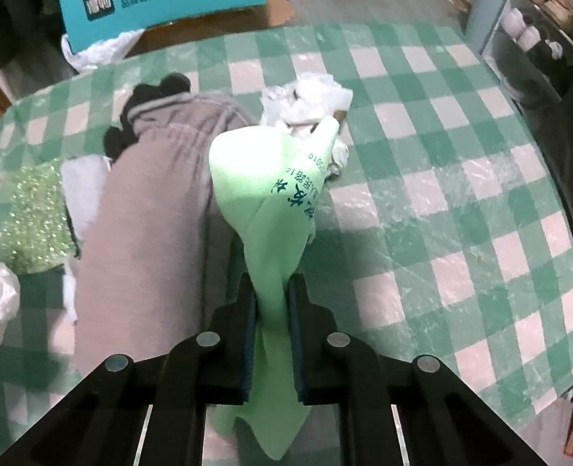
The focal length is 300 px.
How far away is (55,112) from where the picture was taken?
22.5 cm

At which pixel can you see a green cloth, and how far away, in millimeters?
(270, 206), 109 millimeters

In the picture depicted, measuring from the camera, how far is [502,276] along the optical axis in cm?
18.4

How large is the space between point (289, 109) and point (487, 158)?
0.179 m

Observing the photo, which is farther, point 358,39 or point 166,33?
point 166,33

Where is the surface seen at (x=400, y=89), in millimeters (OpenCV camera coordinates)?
(109, -131, 239)

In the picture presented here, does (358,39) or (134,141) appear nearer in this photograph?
(134,141)

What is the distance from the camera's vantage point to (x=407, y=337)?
177 millimetres

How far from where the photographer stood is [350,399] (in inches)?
2.34

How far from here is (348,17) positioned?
84.6 centimetres

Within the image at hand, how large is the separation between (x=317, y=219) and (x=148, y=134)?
129 millimetres

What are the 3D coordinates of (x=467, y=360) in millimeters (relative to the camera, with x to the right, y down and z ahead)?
(128, 92, 166)

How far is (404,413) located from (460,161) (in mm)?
218

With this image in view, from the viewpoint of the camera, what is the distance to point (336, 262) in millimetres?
198

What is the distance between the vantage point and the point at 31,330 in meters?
0.164

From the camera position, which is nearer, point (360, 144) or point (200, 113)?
point (200, 113)

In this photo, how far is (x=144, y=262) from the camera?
0.496 feet

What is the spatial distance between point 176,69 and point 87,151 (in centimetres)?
11.5
